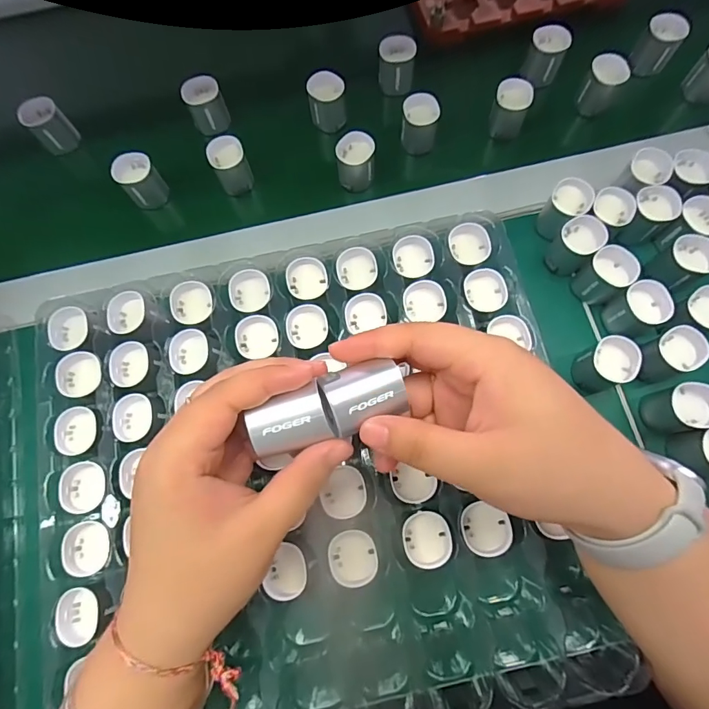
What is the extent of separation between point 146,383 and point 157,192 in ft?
0.576

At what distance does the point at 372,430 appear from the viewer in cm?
19.8

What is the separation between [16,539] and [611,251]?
1.502 feet

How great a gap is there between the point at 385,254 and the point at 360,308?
0.041m

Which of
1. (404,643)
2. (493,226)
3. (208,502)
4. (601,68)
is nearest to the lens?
(208,502)

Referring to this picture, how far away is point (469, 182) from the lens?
1.185 feet

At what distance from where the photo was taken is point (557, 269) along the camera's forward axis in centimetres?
34.1

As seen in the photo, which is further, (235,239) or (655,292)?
(235,239)

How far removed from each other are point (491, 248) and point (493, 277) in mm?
20

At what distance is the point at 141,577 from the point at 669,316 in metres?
0.337

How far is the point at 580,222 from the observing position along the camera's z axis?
31.8 cm

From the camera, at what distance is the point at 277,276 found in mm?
307

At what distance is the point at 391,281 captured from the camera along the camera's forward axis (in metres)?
0.303

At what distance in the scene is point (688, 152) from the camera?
1.086 ft

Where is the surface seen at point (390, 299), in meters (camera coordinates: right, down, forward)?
(0.024, -0.037, 0.301)

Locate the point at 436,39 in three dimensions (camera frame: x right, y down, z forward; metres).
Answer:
(0.077, -0.293, 0.416)

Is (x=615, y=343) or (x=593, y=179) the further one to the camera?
(x=593, y=179)

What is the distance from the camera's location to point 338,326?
0.981 feet

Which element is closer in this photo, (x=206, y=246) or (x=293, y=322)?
(x=293, y=322)

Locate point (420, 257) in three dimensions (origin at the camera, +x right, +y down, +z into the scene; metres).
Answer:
(0.047, -0.068, 0.318)

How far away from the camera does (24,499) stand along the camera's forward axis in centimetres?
31.7

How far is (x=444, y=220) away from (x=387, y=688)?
0.989ft

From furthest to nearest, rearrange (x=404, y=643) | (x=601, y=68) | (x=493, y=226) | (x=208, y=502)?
1. (x=601, y=68)
2. (x=493, y=226)
3. (x=404, y=643)
4. (x=208, y=502)
